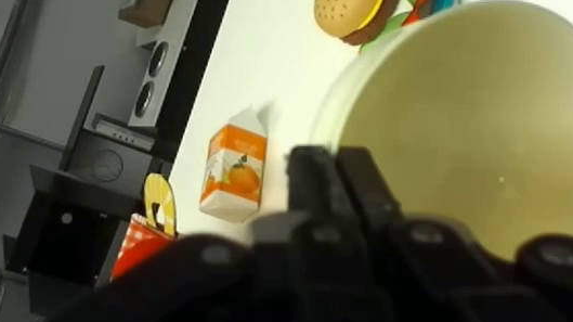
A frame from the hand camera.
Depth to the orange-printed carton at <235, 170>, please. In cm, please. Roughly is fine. 69 centimeters
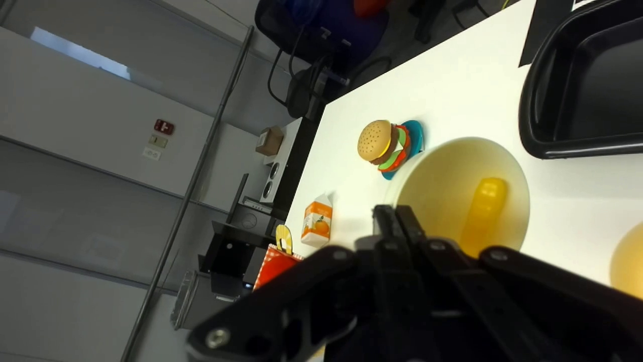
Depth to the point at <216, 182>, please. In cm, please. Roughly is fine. 276 centimeters
